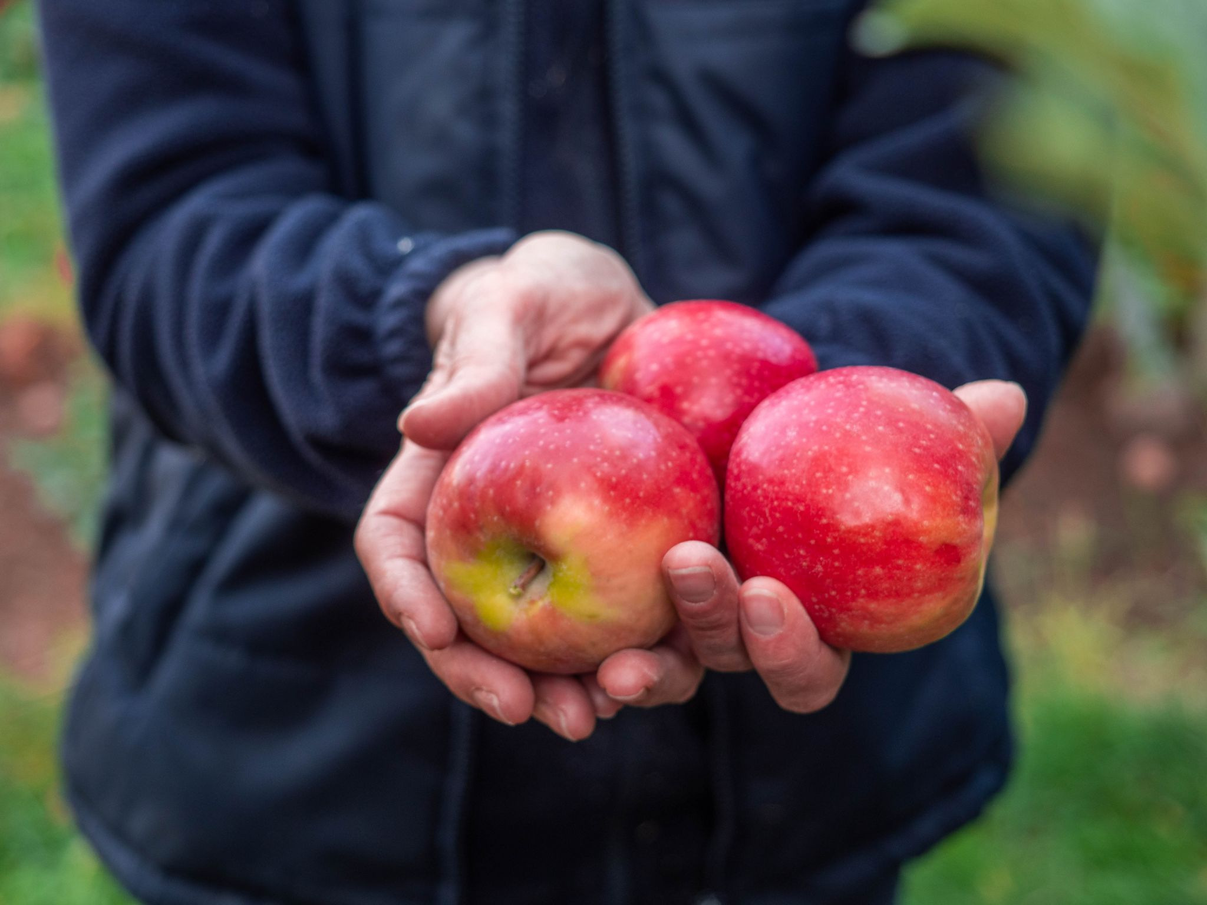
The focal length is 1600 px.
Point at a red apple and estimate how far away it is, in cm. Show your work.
Pixel: (866, 505)
Endpoints: (784, 389), (952, 627)
Size in pixels = √((952 - 784)² + (627 - 389)²) = 291 px
True size ≈ 8.0 cm
Depth = focal length · true size / size in pixels = 1600 · 8.0 / 291 = 44.0 cm
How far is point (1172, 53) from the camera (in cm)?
37.9
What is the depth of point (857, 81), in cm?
57.2
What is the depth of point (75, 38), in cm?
50.4
